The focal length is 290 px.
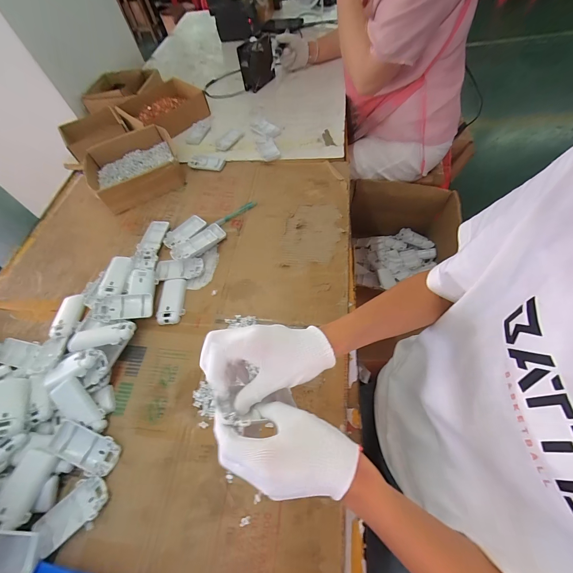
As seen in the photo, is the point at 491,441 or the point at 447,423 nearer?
the point at 491,441

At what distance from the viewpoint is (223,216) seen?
66.3 cm

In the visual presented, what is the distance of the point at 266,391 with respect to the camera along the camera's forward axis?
0.305 metres

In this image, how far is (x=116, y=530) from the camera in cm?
37.7

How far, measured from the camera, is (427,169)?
85.4 cm

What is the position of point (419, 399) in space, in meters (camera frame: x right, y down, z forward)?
(0.210, 0.179, 0.459)

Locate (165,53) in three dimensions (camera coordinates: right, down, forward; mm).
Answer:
(-432, -834, 1043)

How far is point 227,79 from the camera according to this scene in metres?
0.906

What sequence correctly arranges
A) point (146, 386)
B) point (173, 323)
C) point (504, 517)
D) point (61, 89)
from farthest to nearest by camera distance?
point (61, 89) → point (173, 323) → point (146, 386) → point (504, 517)

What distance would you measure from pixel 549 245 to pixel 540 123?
184.9cm

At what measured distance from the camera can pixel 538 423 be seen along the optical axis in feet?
0.785

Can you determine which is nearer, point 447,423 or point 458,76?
point 447,423

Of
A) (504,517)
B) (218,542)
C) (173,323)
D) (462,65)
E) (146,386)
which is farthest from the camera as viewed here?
(462,65)

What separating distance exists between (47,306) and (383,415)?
0.674 m

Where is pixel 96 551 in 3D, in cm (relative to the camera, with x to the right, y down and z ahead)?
(-24.0, 33.5, 36.8)

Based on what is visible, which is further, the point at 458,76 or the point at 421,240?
the point at 421,240

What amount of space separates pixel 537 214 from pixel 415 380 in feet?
1.009

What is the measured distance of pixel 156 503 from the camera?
38.7 centimetres

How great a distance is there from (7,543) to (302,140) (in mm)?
877

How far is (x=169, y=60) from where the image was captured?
1.055 metres

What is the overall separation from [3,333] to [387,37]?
95.7 cm

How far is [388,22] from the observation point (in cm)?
58.4

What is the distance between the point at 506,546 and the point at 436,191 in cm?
76.3
